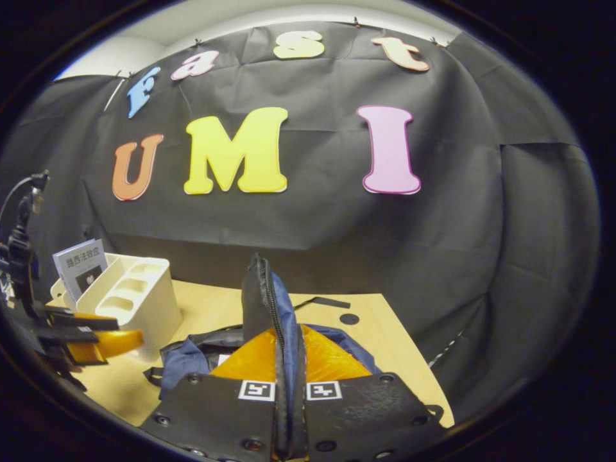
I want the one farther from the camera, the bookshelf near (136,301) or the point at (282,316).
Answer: The farther one is the bookshelf near (136,301).
